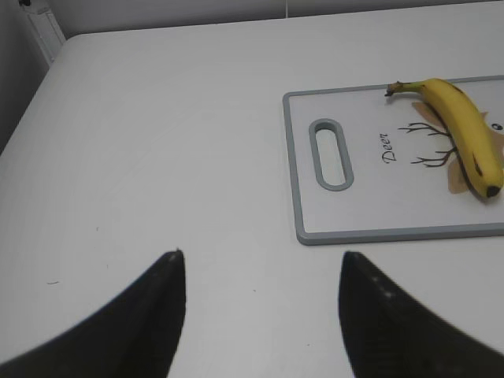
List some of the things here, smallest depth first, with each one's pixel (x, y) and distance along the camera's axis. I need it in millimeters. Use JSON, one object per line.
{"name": "white cutting board", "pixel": [390, 197], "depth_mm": 403}
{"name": "yellow banana", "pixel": [470, 134], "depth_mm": 407}

